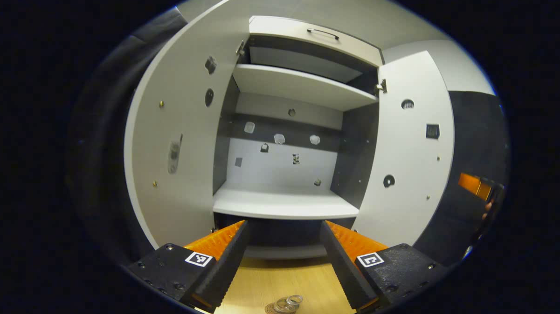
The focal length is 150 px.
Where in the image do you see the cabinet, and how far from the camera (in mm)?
[286,143], 611 mm

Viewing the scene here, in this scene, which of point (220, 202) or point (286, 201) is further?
point (286, 201)

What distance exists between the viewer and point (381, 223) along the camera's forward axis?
0.957ft

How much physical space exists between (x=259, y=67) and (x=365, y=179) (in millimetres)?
498

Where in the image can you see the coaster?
(273, 309)

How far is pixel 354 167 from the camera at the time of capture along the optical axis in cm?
49.8

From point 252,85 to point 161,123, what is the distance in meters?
0.43

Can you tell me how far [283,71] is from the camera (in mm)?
345

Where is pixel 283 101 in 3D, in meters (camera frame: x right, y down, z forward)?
(0.014, -0.264, 0.585)

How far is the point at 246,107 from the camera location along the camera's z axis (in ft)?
1.89

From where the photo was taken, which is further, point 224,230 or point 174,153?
point 174,153

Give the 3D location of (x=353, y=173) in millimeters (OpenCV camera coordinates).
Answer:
(270, 68, 497)

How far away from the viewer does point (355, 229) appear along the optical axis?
0.38m

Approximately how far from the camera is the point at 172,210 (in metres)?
0.15

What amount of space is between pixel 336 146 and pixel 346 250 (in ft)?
1.98

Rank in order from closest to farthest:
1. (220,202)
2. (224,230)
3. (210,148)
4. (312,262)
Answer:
(224,230)
(210,148)
(220,202)
(312,262)

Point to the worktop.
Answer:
[277, 277]

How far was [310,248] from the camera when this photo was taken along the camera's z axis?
1.396 feet

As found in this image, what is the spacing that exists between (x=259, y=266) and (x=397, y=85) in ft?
2.80

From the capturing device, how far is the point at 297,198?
500 mm
